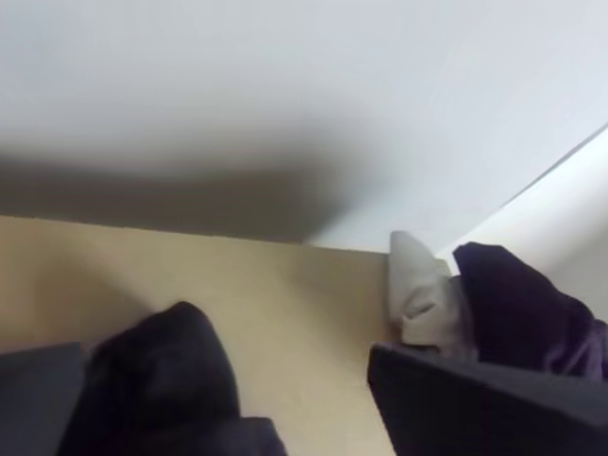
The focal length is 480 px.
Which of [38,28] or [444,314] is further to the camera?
[444,314]

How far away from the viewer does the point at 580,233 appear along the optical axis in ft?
4.680

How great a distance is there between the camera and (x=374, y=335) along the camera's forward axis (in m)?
0.491

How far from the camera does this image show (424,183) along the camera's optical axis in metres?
0.752

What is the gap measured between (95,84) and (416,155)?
447 mm

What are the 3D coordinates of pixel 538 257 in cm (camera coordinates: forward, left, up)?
(146.3, -78.6, -9.2)

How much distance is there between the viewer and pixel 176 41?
0.372 metres

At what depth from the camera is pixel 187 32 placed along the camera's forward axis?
368 mm

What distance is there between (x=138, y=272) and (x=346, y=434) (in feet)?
0.741

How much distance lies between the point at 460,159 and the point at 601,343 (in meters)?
0.348

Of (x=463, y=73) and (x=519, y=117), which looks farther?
(x=519, y=117)

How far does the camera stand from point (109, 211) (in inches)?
21.44

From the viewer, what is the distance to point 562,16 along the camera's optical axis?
1.597ft

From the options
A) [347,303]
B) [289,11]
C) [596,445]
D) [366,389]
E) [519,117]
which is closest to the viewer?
[596,445]

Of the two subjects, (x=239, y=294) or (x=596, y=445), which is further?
(x=239, y=294)

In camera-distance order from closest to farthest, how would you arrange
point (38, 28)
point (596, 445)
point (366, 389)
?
point (596, 445) → point (38, 28) → point (366, 389)

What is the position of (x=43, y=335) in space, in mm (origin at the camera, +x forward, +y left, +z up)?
(273, 166, -70)

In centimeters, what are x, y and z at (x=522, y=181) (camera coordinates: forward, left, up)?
(87.6, -43.2, 9.0)

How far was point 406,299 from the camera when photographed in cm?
50.7

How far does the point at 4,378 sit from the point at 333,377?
1.256ft

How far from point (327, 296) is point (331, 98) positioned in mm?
209

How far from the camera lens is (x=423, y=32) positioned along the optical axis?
1.499 ft

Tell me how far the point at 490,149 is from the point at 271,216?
364mm
